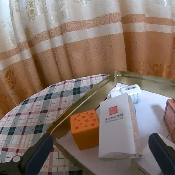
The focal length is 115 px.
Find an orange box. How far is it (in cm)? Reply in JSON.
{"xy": [85, 129], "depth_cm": 14.0}
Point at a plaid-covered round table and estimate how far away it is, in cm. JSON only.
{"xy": [15, 132], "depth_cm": 20.5}
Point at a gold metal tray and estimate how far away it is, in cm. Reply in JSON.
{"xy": [83, 99], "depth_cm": 19.3}
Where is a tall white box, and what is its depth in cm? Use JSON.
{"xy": [117, 129], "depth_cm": 12.2}
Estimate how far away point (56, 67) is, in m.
0.372
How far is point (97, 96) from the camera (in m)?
0.223
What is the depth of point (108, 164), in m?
0.137
